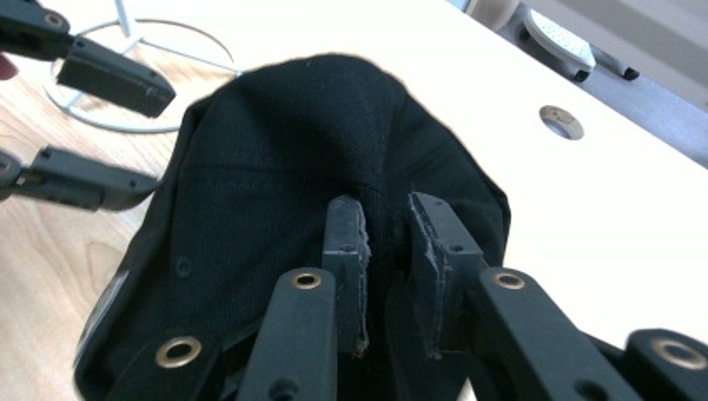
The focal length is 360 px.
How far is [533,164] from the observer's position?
314 mm

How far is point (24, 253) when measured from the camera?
7.17 inches

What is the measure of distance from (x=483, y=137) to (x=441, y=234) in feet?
0.862

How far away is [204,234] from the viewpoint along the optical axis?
0.109m

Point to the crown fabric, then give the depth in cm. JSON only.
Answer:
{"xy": [276, 151], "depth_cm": 11.7}

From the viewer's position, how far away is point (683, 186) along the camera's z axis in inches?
13.70

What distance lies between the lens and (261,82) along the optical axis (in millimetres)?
126

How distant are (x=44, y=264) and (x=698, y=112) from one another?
7.286ft

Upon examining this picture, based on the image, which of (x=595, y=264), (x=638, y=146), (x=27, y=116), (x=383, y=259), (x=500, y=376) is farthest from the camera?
(x=638, y=146)

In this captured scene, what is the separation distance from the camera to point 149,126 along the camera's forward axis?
0.788 feet

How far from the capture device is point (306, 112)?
114mm

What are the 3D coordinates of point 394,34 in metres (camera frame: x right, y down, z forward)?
(0.045, -0.178, 0.385)

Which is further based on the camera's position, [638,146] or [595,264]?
[638,146]

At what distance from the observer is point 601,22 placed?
3.672ft

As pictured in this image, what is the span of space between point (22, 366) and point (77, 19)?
268 millimetres

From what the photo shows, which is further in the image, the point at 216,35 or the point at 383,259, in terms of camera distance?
the point at 216,35

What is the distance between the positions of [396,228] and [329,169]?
0.090 feet

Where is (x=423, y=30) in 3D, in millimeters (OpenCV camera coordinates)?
(79, -191, 404)
